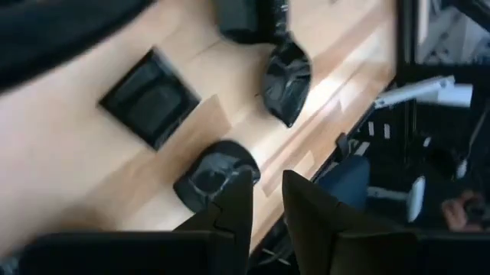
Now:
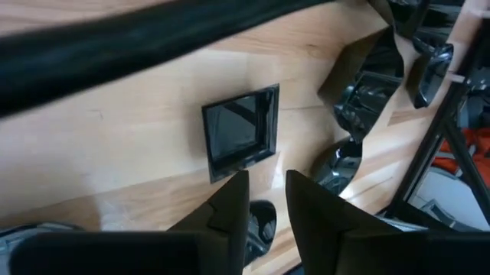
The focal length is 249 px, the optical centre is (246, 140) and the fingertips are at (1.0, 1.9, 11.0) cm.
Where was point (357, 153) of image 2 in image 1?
[300, 52]
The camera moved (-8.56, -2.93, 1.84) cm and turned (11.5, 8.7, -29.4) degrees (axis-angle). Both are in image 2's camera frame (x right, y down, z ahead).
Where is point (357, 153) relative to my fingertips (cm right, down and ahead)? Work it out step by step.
Same point in image 1: (300, 52)
Lens distortion: small
With the camera's turn undone = (300, 52) rotated by (-11.5, -8.7, 29.4) degrees = (283, 131)
Disparity in x = 283 - 357 = -74 px
Pixels from centre = 283 - 246 = 37 px
Depth = (focal length * move right - pixels from centre * move ahead) / disparity = (249 * (-8.56) - 37 * 1.84) / (-74) = (-2131.44 - 68.08) / (-74) = -2199.52 / (-74) = 29.7 cm
Right of the camera ~ 13.4 cm
Down from the camera ~ 1.7 cm
From the fingertips = (right, down, depth) - fingertips = (13.4, 1.7, 29.7) - (1.0, 1.9, 11.0) = (12.4, -0.2, 18.7) cm
Between the fingers? no
